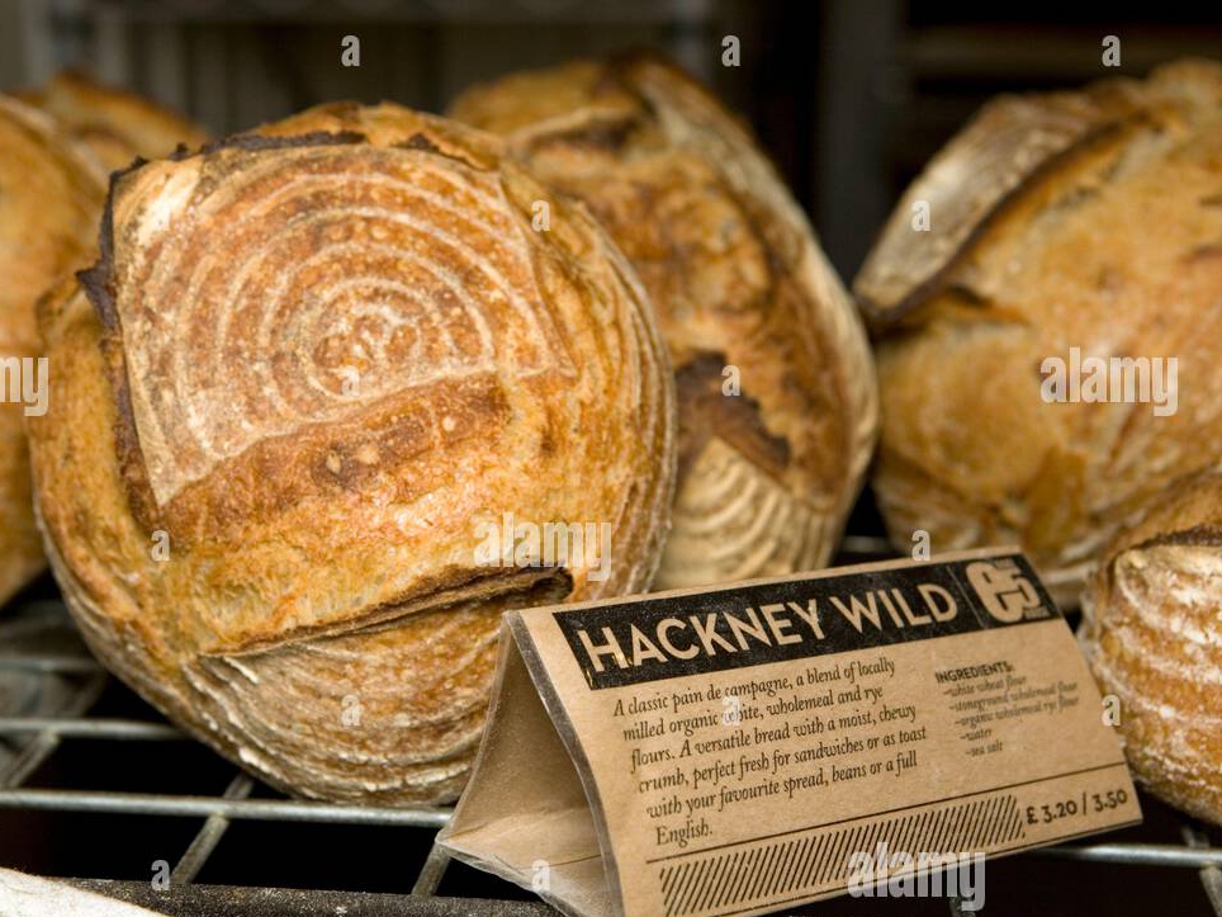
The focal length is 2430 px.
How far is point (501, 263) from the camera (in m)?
0.753
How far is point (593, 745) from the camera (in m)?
0.670
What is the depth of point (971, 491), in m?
0.940
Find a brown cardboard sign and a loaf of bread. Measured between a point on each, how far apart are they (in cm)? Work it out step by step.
Brown cardboard sign: pixel (785, 742), depth: about 70.0 cm
Loaf of bread: pixel (345, 440), depth: about 72.8 cm
Difference in the image plane: about 15.6 cm
Depth difference = 72.8 - 70.0 = 2.8 cm
Distance = sqrt(difference in the image plane^2 + depth difference^2) = sqrt(15.6^2 + 2.8^2) = 15.8 cm
